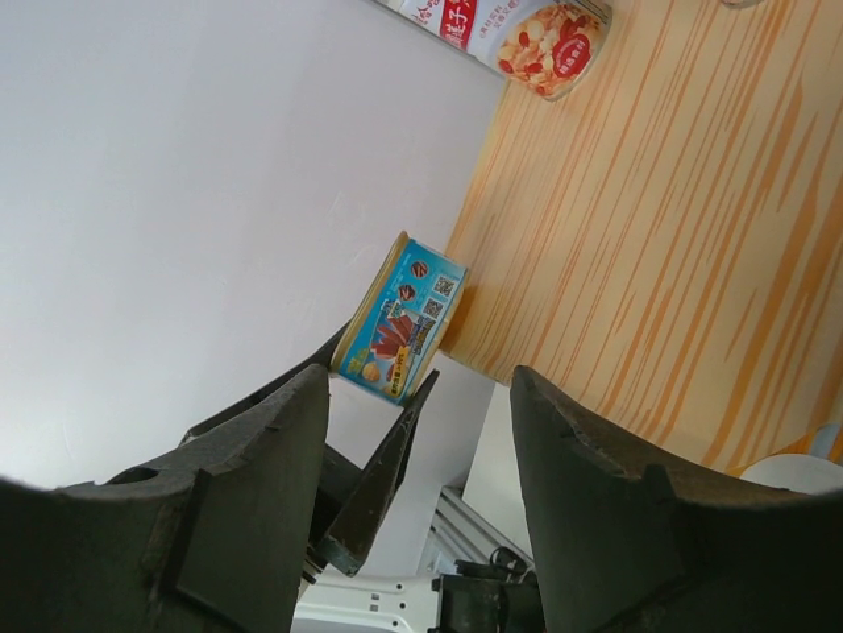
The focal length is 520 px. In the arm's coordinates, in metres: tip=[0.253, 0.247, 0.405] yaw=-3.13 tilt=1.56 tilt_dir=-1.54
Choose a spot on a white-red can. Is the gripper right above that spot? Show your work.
White-red can: pixel (543, 45)
Going straight down, the gripper lands at: (621, 429)
Gap right in the picture ≈ 0.025 m (measured in the arm's xy plane; from this camera angle, the point appears left of the landing spot)
Gap up in the picture ≈ 0.228 m
Picture right, in the arm's axes = (cos(yaw), sin(yaw)) = (cos(-3.13), sin(-3.13)) = (-1.000, -0.012)
Picture up, in the arm's axes = (-sin(yaw), cos(yaw)) = (0.012, -1.000)
Move = gap right × picture right + gap up × picture up = 0.025 × (-1.000, -0.012) + 0.228 × (0.012, -1.000) = (-0.022, -0.228) m
New position = tip + move = (0.253, 0.247) + (-0.022, -0.228) = (0.231, 0.019) m
Length of the move = √((-0.022)² + (-0.228)²) = 0.229 m
Lined up (within 0.02 m)? 0.229 ≥ 0.02, so no
